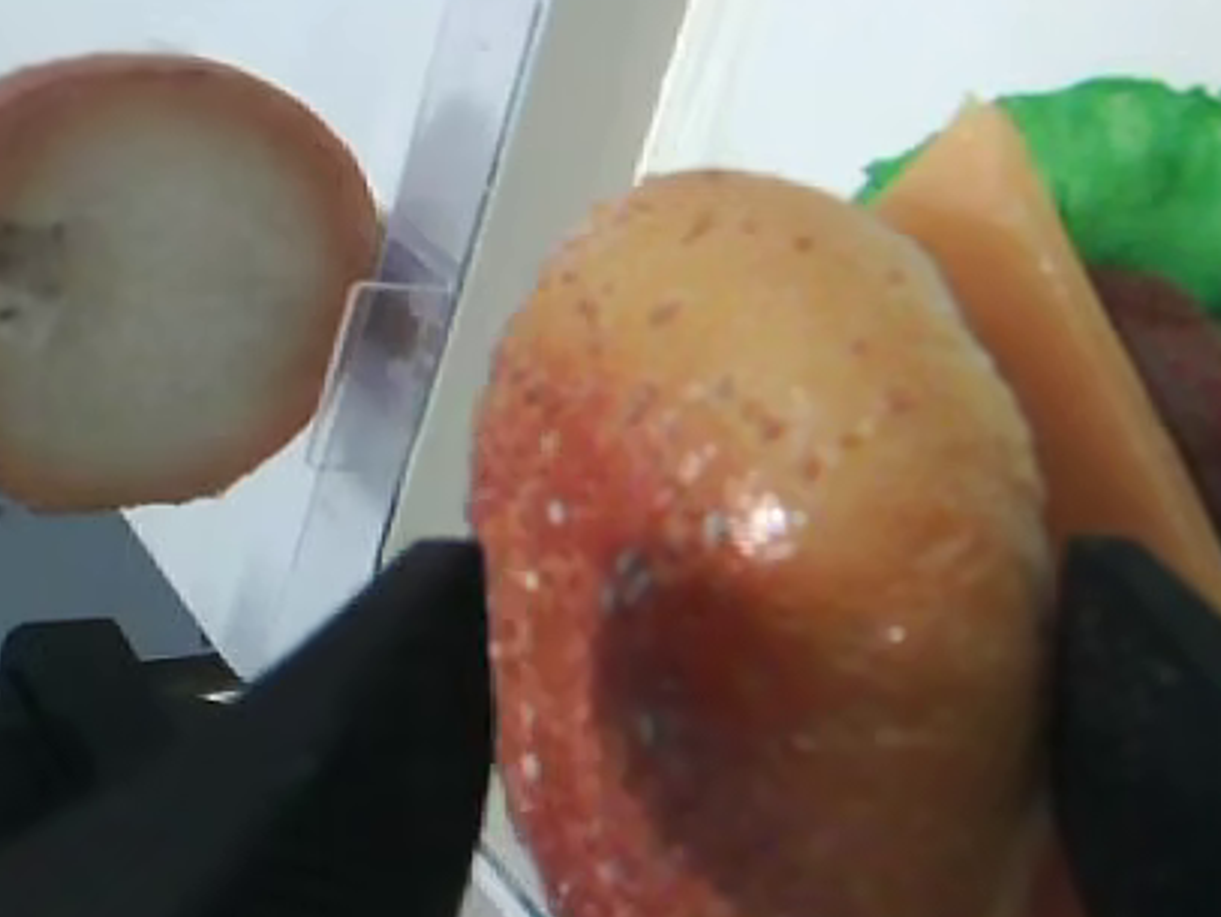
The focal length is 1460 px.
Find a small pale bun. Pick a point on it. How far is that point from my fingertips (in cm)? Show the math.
Where the fingertips would meet: at (770, 632), depth ≈ 12.2 cm
Small pale bun: at (115, 257), depth ≈ 28.5 cm
Ahead = object depth - fingertip depth = 28.5 - 12.2 = 16.3 cm
Right of the fingertips ≈ -12.7 cm
Down from the fingertips ≈ -4.0 cm
Total distance = √(ahead² + right² + down²) = √(16.3² + (-12.7)² + (-4.0)²) = 21.0 cm
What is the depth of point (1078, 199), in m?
0.179
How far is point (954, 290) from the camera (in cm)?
15.5
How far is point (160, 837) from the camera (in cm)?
7.4
